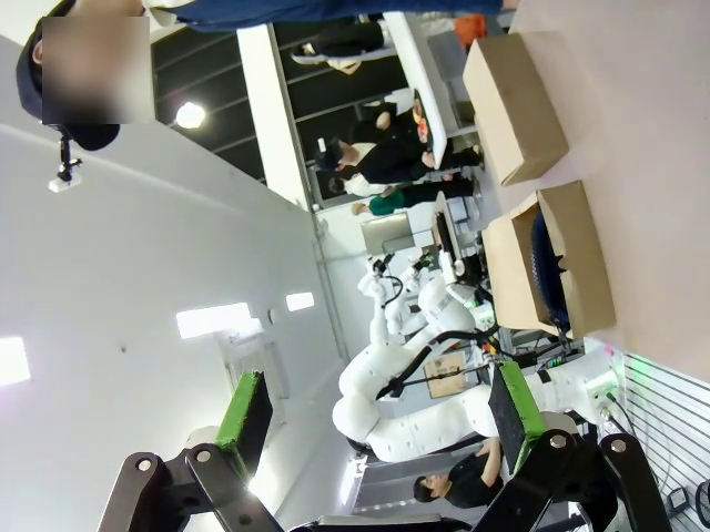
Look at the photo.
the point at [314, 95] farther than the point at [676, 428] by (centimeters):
516
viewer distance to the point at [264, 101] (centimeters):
556
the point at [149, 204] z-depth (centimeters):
234
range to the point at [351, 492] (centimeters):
407
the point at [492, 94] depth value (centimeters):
63
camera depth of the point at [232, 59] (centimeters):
536
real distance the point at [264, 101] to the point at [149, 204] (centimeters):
386
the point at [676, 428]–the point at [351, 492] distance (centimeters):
415
